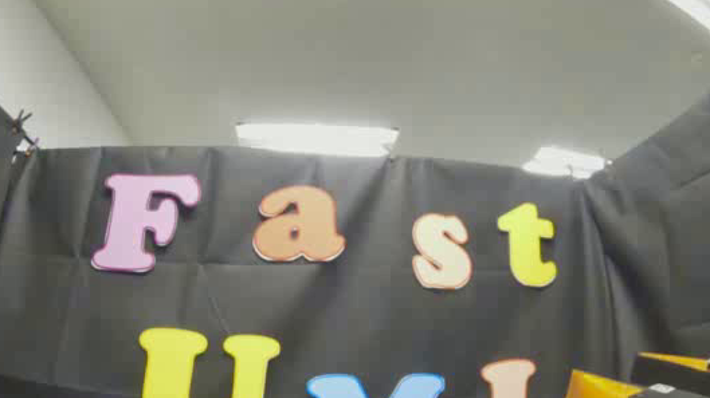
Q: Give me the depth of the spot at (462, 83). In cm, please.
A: approximately 280.5 centimeters
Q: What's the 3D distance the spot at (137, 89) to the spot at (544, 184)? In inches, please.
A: approximately 112.9 inches
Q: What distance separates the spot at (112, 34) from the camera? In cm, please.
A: approximately 234.3 centimeters
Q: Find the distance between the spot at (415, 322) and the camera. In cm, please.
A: approximately 110.9 centimeters
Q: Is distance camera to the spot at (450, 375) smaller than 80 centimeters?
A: no
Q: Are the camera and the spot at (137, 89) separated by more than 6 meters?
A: no
